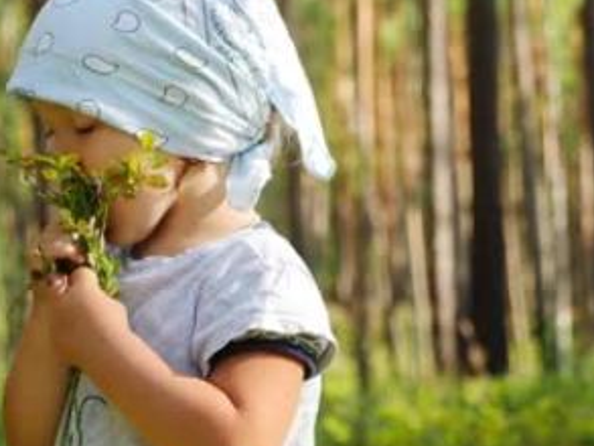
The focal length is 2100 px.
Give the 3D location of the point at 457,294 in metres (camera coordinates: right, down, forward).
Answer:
(2.20, 0.99, 29.06)

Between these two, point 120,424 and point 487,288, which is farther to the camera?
point 487,288

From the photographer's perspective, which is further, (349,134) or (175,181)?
(349,134)

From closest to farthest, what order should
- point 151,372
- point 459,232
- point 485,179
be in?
1. point 151,372
2. point 485,179
3. point 459,232

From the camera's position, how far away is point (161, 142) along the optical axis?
9.97 ft

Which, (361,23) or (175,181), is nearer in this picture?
(175,181)

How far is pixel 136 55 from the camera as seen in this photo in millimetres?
3039

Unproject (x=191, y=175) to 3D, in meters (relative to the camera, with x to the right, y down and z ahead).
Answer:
(-0.16, -0.07, 3.12)

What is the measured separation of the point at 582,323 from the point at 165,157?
36030 mm

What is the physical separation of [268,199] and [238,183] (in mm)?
49580

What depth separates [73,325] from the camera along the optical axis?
291 centimetres

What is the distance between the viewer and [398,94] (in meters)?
39.6

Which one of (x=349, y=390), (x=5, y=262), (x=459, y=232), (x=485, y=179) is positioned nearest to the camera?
(x=349, y=390)

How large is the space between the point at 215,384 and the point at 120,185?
12.2 inches

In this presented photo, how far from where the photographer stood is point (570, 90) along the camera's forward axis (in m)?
45.6

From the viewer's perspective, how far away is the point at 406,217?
32404 mm

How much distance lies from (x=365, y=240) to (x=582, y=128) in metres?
5.57

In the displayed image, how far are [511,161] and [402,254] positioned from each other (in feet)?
9.15

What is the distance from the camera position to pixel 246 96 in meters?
3.11

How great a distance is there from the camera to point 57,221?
116 inches

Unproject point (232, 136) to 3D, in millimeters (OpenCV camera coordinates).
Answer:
(-96, -127, 3110)

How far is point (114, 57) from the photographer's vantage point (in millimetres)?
3031

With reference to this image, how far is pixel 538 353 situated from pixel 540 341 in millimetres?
1018
